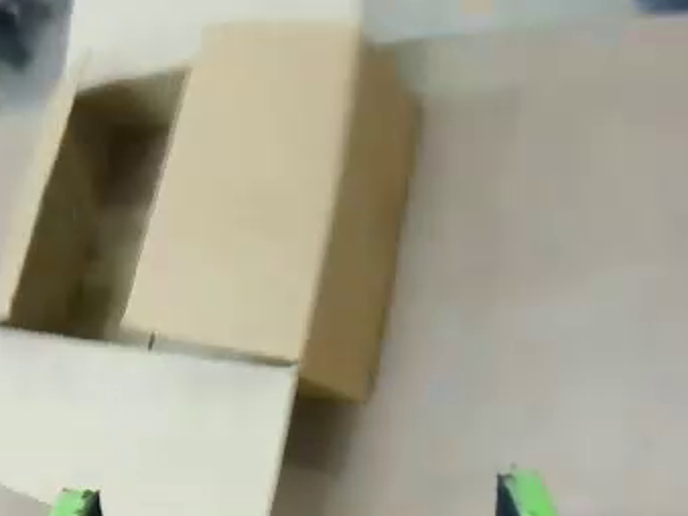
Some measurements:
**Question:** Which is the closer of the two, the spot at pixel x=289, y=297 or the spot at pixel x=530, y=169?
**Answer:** the spot at pixel x=289, y=297

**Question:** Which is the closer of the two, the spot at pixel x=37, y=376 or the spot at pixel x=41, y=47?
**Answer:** the spot at pixel x=37, y=376

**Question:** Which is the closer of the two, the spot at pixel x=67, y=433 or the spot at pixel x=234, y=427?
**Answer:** the spot at pixel x=234, y=427

